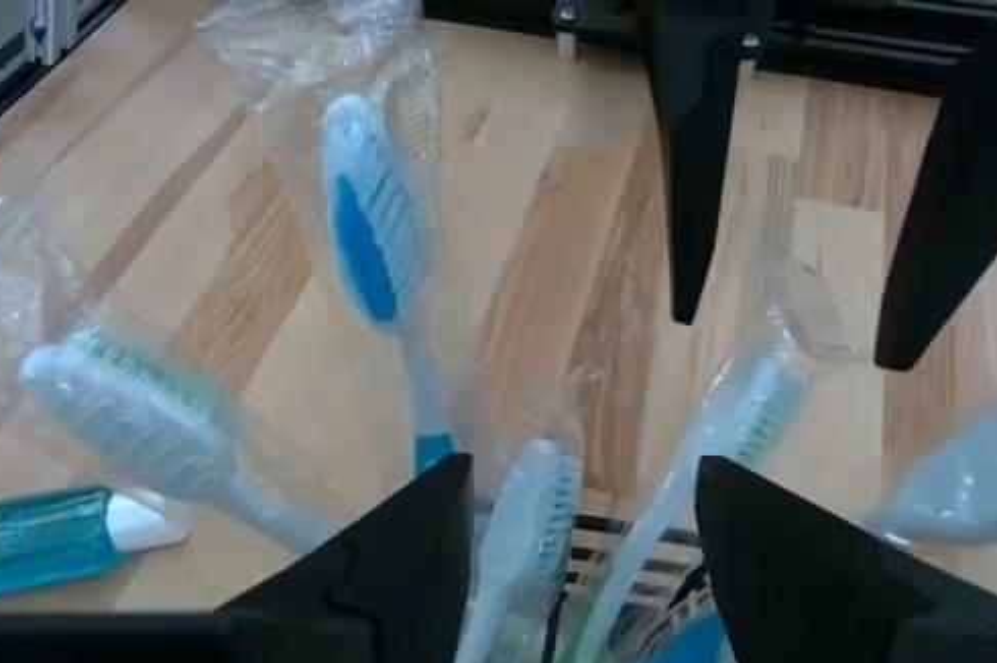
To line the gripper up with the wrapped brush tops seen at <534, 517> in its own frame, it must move 18 millimeters down.
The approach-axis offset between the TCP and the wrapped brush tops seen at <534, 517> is 17 millimeters.
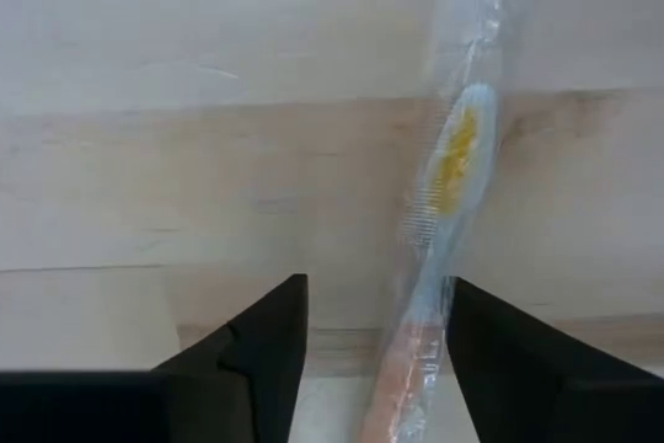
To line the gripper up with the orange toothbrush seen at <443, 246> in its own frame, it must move 10 millimeters up.
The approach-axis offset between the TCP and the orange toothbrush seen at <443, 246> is 7 millimeters.
